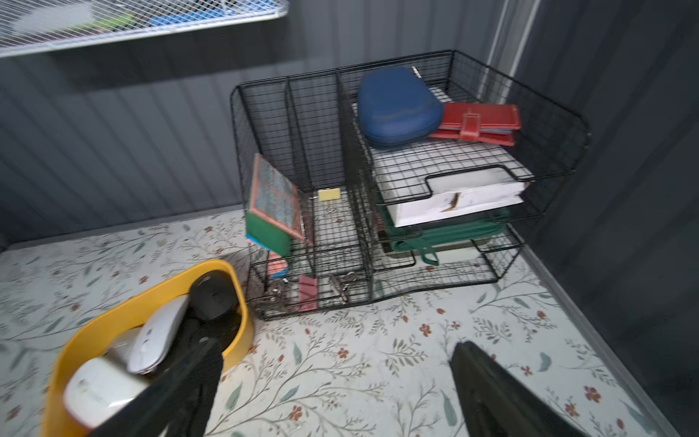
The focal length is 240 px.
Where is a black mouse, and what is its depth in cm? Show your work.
Pixel: (212, 290)
Edges: (203, 274), (219, 315)
Apparent size = sqrt((219 - 203)**2 + (315 - 274)**2) = 44 px
Actual size ~ 7.0 cm
Distance = focal length * actual size / apparent size = 240 * 7.0 / 44 = 38.2 cm
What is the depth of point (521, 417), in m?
0.063
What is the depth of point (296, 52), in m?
0.421
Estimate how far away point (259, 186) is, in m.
0.449
